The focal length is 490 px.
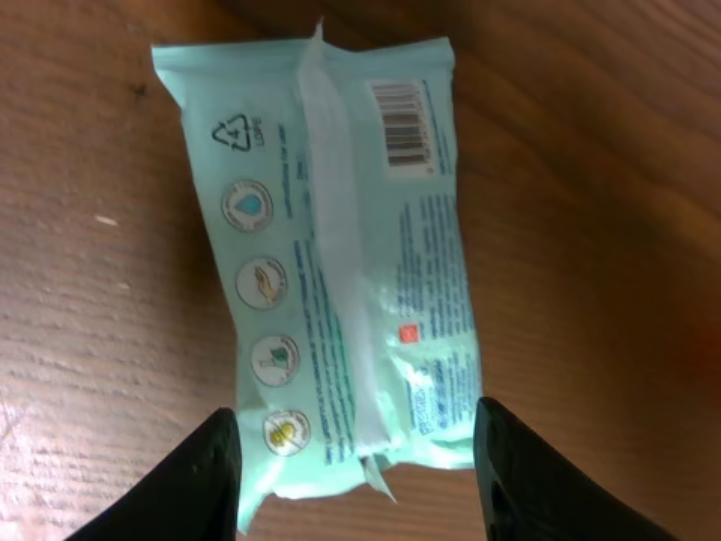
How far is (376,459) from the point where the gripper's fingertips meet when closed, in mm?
44

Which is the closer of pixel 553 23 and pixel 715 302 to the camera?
pixel 553 23

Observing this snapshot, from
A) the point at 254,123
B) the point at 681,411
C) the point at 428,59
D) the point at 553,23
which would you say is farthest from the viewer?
the point at 681,411

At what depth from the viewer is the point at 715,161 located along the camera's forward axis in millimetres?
211

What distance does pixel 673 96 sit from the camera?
0.199 metres

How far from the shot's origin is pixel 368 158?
126mm

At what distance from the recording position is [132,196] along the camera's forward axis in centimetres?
12.9

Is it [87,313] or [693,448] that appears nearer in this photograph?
[87,313]

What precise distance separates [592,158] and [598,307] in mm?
57

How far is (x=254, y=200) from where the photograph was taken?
11.7cm

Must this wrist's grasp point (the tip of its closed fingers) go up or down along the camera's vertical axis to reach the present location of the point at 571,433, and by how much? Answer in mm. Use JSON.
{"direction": "down", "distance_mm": 30}

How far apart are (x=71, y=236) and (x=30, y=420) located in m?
0.050

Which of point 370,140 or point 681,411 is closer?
point 370,140

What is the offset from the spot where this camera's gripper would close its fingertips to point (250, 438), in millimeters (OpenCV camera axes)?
(-24, 6, 23)

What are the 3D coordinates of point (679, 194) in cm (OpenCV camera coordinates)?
(13.2, -3.2, 20.5)

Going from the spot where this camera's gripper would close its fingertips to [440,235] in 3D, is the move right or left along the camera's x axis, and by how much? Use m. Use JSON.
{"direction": "right", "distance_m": 0.025}

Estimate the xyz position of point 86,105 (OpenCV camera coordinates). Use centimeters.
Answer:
(-7.1, -4.3, 12.3)

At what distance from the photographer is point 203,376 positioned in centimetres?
14.0

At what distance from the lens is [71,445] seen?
12.9 centimetres

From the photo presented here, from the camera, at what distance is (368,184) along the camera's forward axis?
126mm

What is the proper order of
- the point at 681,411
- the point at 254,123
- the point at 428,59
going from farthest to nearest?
the point at 681,411, the point at 428,59, the point at 254,123

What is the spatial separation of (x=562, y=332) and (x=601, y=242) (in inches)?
1.51

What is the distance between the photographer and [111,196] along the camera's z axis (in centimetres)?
12.7

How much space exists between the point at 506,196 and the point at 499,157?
0.045 ft

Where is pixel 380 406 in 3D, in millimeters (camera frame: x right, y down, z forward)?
(5, 36, 130)

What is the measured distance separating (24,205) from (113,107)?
0.034m

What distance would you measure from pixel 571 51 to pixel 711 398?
166 millimetres
